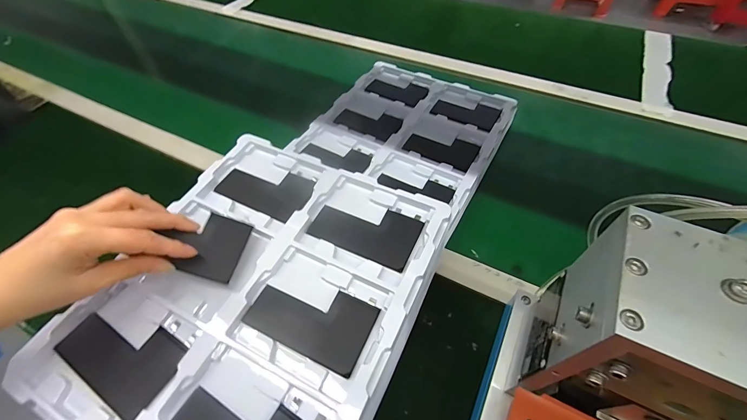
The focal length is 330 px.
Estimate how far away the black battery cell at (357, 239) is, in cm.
34.4
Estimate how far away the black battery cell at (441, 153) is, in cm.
51.3
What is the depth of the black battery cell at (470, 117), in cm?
56.1
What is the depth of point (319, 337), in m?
0.292
